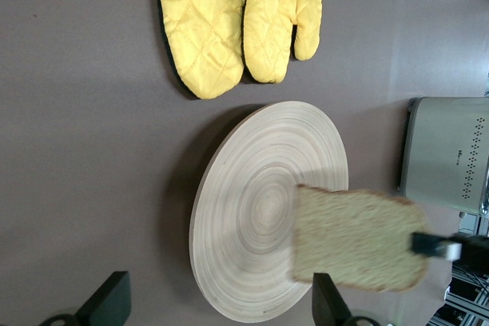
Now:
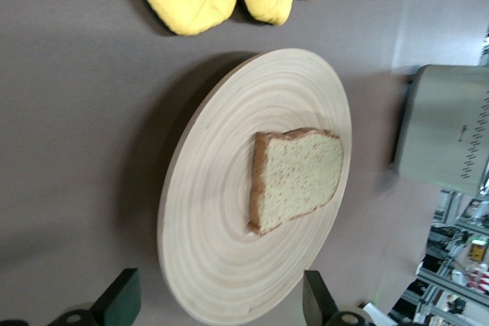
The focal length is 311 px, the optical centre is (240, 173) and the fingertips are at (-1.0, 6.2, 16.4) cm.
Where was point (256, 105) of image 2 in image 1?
[263, 144]
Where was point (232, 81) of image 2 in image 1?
[243, 127]
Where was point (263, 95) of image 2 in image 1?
[267, 136]
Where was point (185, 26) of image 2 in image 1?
[207, 93]
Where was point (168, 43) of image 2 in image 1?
[195, 104]
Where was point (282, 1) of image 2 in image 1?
[278, 67]
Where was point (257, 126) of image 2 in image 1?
[264, 160]
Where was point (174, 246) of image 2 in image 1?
[200, 252]
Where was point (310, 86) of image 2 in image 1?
[306, 127]
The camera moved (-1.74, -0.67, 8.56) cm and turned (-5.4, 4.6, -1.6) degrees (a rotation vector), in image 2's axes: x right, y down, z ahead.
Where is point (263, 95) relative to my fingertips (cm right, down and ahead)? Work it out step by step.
In image 1: (267, 136)
Lens distortion: small
With the camera's turn undone = (267, 136) rotated by (5.4, -4.6, 1.6) degrees = (244, 106)
Parallax in x = 244 − 263 = -19 px
Pixels from centre = 244 − 240 = 4 px
Depth = (focal length × move right − pixels from centre × move ahead) ÷ parallax = (311 × (-1.74) − 4 × 8.56) ÷ (-19) = (-541.14 − 34.24) ÷ (-19) = -575.38 ÷ (-19) = 30.3 cm
Right of the camera = (x − centre x) × depth ÷ focal length = (263 − 240) × 30.3 ÷ 311 = 2.2 cm
Down from the camera = (y − centre y) × depth ÷ focal length = (95 − 173) × 30.3 ÷ 311 = -7.6 cm
Offset = (right, down, depth) − fingertips = (2.2, -7.6, 30.3) − (-1.0, 6.2, 16.4) = (3.2, -13.8, 13.9) cm
Is that point where the fingertips would close? no
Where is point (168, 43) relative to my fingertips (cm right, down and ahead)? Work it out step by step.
In image 1: (195, 104)
Lens distortion: small
With the camera's turn undone = (195, 104) rotated by (5.4, -4.6, 1.6) degrees = (170, 70)
Parallax in y = 70 − 43 = 27 px
Pixels from centre = 70 − 173 = -103 px
Depth = (focal length × move down − pixels from centre × move ahead) ÷ parallax = (311 × (-0.67) − (-103) × 8.56) ÷ 27 = (-208.37 − (-881.68)) ÷ 27 = 673.31 ÷ 27 = 24.9 cm
Right of the camera = (x − centre x) × depth ÷ focal length = (168 − 240) × 24.9 ÷ 311 = -5.8 cm
Down from the camera = (y − centre y) × depth ÷ focal length = (43 − 173) × 24.9 ÷ 311 = -10.4 cm
Offset = (right, down, depth) − fingertips = (-5.8, -10.4, 24.9) − (-1.0, 6.2, 16.4) = (-4.8, -16.6, 8.5) cm
Is that point where the fingertips would close? no
